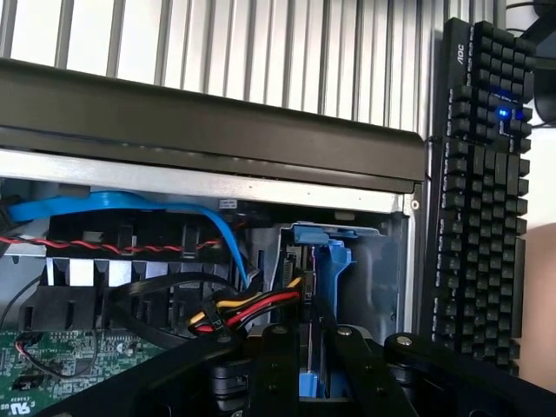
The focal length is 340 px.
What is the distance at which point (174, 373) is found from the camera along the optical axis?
0.086 meters

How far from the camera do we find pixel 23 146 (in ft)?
0.427

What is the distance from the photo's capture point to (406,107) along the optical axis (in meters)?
0.397

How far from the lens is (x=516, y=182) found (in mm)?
401

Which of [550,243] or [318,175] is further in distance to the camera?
[550,243]

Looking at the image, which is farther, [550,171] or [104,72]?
[550,171]

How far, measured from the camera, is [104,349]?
0.271m

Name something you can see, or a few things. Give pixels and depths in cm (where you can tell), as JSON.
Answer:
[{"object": "black keyboard", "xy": [482, 192], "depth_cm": 38.4}, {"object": "blue cable", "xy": [130, 204]}, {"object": "disk", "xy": [314, 381]}, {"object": "blue bracket", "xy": [329, 261], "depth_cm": 21.2}]

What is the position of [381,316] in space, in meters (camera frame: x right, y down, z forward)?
(0.063, 0.063, 0.206)

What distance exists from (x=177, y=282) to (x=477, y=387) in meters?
0.170

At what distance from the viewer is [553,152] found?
1.961 ft

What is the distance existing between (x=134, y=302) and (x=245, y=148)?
125mm

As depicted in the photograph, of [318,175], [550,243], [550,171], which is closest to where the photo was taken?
[318,175]

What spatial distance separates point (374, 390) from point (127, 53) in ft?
1.106

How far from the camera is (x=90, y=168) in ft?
0.449

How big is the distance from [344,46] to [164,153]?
0.308 metres

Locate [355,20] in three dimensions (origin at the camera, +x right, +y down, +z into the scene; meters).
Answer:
(0.089, -0.218, 0.386)

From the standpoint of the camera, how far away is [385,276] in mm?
206
